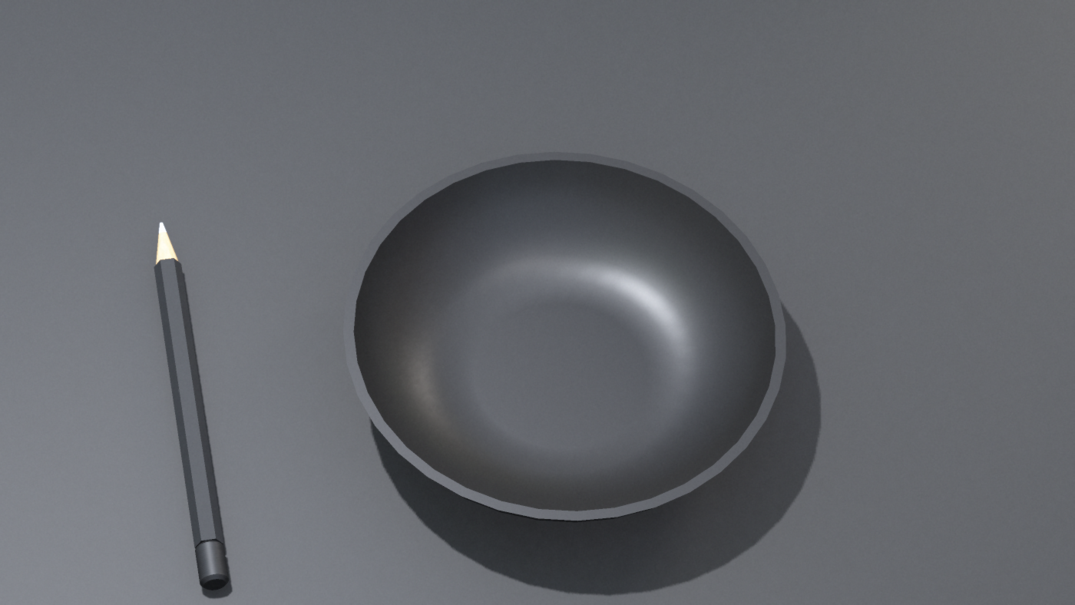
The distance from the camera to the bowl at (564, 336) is 91cm.
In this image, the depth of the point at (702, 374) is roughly 90cm.
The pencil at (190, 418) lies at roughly 88cm from the camera.
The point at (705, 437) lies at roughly 88cm from the camera.
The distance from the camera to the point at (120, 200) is 93cm.
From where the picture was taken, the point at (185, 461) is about 87cm away.
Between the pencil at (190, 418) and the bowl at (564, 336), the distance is 11cm.
